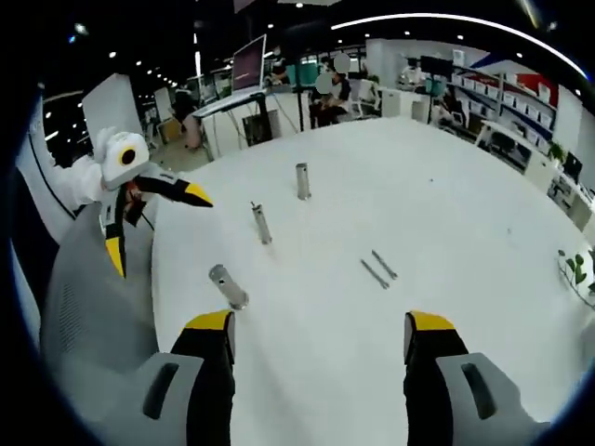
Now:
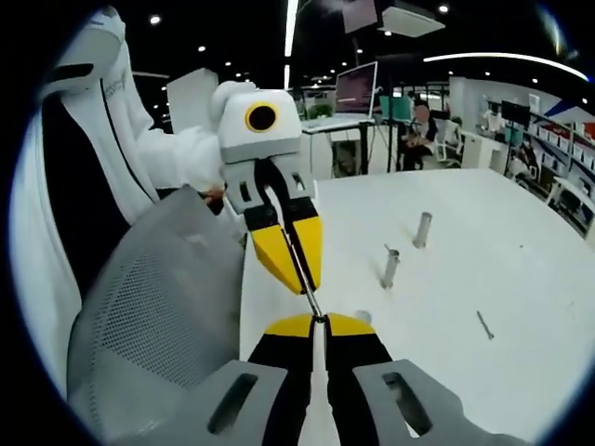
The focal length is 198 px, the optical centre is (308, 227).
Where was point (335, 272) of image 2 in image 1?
[221, 240]
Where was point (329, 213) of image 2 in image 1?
[221, 187]
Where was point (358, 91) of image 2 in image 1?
[251, 66]
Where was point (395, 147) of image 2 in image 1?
[307, 112]
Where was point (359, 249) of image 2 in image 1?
[244, 213]
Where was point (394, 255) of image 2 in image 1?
[257, 210]
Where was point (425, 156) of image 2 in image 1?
[340, 115]
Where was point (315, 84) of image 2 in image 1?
[228, 65]
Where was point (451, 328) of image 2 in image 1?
[341, 271]
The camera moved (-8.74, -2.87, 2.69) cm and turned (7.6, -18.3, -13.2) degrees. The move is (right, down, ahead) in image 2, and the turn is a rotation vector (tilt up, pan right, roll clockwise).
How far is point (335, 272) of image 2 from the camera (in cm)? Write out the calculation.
Match in image 1: (221, 240)
Lens distortion: too large to triangulate
Estimated depth: about 29.5 cm
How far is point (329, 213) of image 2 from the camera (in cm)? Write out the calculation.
Match in image 1: (221, 187)
Lens distortion: too large to triangulate
Estimated depth: about 44.5 cm
